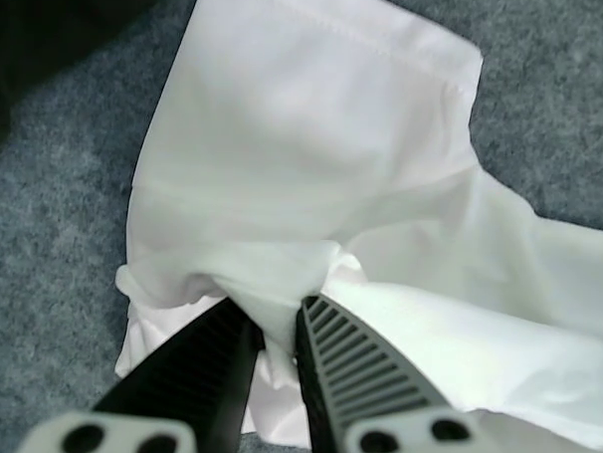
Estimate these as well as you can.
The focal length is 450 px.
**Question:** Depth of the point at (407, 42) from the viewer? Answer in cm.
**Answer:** approx. 16.0 cm

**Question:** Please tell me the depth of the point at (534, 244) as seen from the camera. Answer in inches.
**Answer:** approx. 7.0 in

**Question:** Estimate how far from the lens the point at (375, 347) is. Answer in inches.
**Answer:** approx. 3.8 in

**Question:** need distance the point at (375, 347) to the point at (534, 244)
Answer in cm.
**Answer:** approx. 11.1 cm

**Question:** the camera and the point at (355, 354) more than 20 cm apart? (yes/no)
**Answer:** no

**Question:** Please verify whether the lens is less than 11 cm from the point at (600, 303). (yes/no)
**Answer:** no

